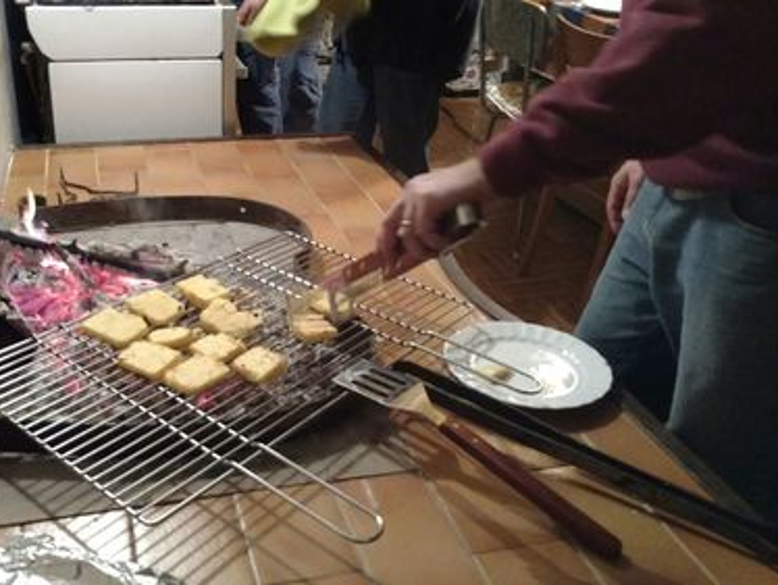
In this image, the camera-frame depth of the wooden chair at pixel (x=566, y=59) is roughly 305.4 cm.
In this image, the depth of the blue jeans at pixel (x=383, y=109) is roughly 293.9 cm.
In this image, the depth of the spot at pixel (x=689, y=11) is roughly 131.7 cm.
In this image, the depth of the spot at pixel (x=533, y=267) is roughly 366.5 cm.
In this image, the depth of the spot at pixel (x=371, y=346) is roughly 178.6 cm.
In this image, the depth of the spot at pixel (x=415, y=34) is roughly 276.6 cm.
